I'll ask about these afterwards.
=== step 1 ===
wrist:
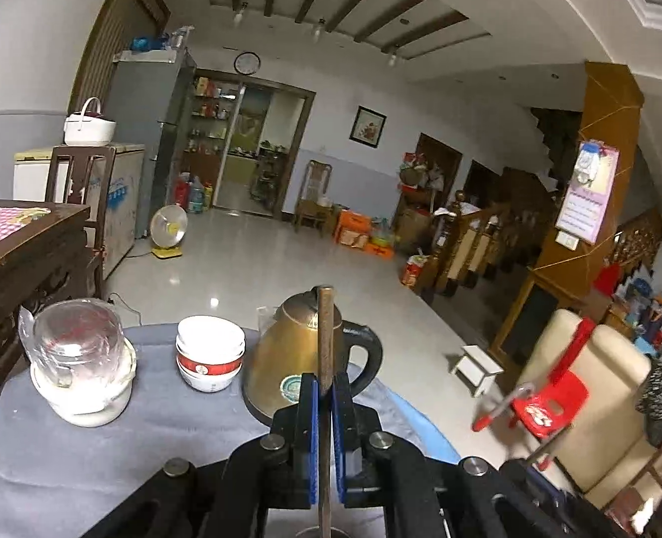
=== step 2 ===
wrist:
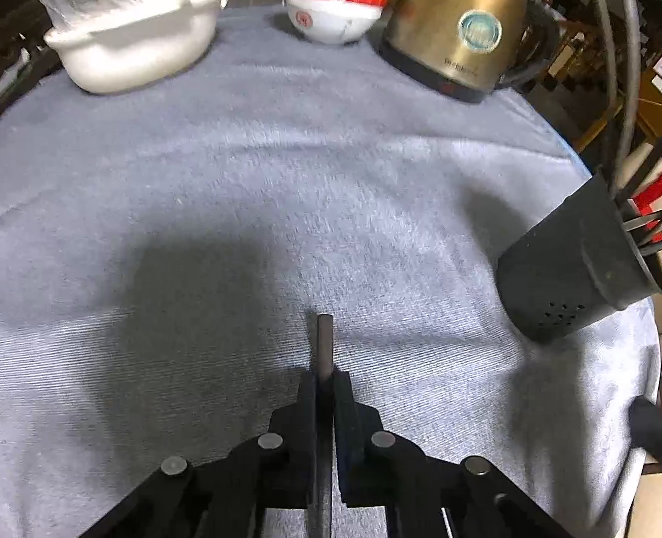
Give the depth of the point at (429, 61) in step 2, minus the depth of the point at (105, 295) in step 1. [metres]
-1.26 m
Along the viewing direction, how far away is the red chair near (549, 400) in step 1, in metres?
1.27 m
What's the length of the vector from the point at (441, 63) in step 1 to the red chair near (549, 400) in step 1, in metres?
3.72 m
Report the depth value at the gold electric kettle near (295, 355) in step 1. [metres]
0.42 m
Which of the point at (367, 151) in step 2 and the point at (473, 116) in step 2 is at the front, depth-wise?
the point at (367, 151) in step 2
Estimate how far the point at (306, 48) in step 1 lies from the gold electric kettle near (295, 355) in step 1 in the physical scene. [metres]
4.66 m
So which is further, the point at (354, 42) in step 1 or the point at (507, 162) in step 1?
the point at (507, 162) in step 1
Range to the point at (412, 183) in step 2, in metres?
0.20 m
